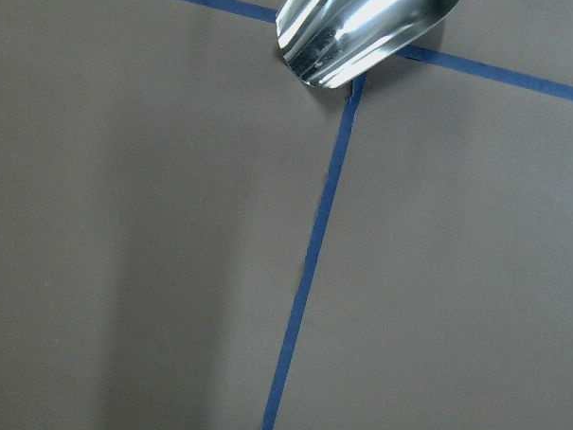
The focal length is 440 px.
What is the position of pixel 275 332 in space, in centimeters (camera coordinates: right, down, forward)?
(-0.9, 9.5, 35.6)

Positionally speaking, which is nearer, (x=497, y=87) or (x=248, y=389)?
(x=497, y=87)

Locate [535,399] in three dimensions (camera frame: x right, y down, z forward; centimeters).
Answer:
(20.3, 15.1, 35.6)

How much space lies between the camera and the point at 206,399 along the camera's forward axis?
36.2cm

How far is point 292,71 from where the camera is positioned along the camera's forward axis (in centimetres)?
33.3

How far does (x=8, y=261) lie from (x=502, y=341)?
40.4 centimetres

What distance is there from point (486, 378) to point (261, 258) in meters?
0.207

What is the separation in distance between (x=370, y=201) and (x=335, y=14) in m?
0.140

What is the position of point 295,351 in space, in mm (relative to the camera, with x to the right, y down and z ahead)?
(7, 111, 357)

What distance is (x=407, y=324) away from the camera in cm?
35.3

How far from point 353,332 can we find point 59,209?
25.5cm

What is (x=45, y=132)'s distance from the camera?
13.59 inches

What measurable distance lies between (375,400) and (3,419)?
12.14 inches

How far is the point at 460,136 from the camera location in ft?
1.111

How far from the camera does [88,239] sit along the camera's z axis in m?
0.352

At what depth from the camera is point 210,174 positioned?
1.134ft

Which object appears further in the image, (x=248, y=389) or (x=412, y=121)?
(x=248, y=389)

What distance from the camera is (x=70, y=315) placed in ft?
1.175

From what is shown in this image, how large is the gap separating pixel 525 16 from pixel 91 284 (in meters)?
0.399

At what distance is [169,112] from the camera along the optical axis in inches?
13.46
